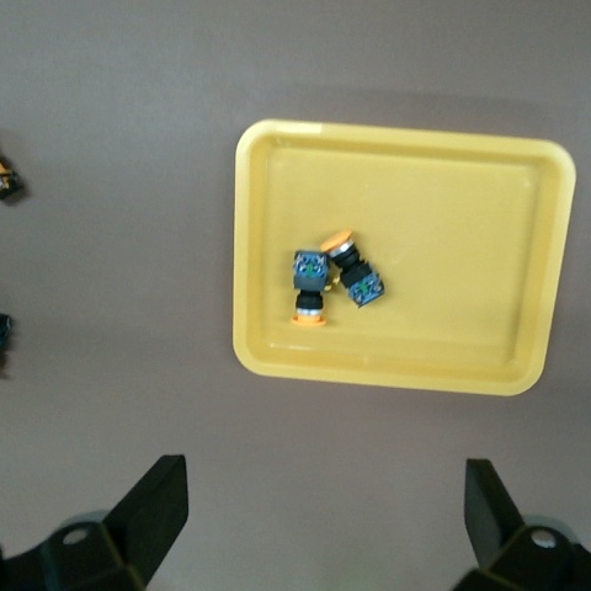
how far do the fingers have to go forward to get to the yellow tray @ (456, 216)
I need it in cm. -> 35.2 centimeters
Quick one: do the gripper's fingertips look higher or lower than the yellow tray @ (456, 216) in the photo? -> lower
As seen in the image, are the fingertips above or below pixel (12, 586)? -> above
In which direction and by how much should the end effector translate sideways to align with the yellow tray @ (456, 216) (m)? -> 0.113 meters to the right
